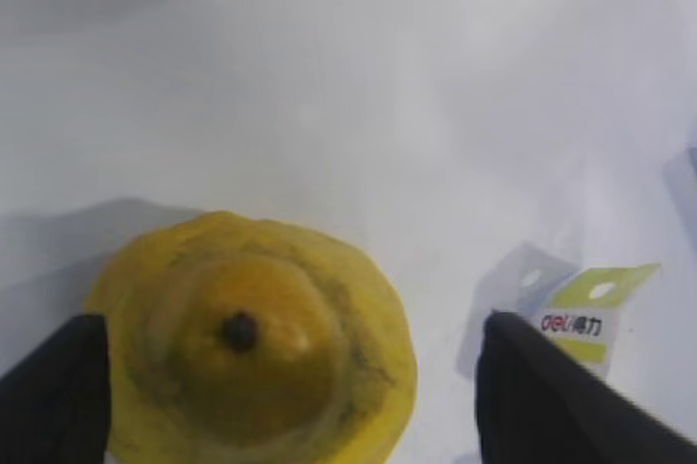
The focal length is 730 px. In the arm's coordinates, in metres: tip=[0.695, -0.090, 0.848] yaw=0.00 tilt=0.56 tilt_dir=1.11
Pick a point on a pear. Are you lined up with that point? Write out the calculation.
Pear: at (253, 378)
Going straight down, the gripper lands at: (295, 365)
Offset right in the picture ≈ -0.008 m
Offset up in the picture ≈ -0.001 m
Picture right, in the arm's axes = (cos(yaw), sin(yaw)) = (cos(0.00), sin(0.00)) = (1.000, 0.000)
Picture up, in the arm's axes = (-sin(yaw), cos(yaw)) = (0.000, 1.000)
Move = offset right · picture right + offset up · picture up = -0.008 · (1.000, 0.000) + (-0.001) · (0.000, 1.000) = (-0.008, -0.001) m
New position = tip + move = (0.695, -0.090) + (-0.008, -0.001) = (0.687, -0.091) m
Distance to move = √((-0.008)² + (-0.001)²) = 0.008 m
Lined up (within 0.02 m)? 0.008 < 0.02, so yes
